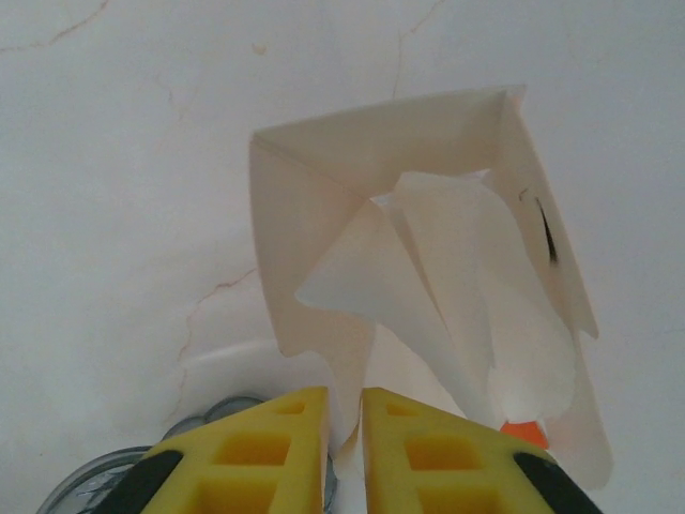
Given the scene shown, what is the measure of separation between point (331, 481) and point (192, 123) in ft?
0.64

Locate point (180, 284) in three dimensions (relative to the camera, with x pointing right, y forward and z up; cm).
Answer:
(-8.4, 22.1, -1.4)

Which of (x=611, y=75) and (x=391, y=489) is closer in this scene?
(x=391, y=489)

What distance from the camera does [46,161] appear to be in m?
0.23

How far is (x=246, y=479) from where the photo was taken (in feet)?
0.19

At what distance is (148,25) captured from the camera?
0.23 metres

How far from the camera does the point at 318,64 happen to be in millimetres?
213

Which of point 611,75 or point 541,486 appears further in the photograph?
point 611,75

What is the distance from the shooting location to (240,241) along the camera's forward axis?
21.7 cm

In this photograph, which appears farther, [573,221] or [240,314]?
[240,314]

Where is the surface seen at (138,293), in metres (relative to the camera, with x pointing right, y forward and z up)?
(-0.108, 0.225, -0.020)

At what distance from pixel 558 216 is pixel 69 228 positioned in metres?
0.25

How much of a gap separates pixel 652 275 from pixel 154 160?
0.25 metres

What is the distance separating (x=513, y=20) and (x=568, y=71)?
0.04 metres

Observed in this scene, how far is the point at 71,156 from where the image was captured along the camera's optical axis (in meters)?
0.23

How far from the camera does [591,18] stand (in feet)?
0.64

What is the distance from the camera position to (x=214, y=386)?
217mm
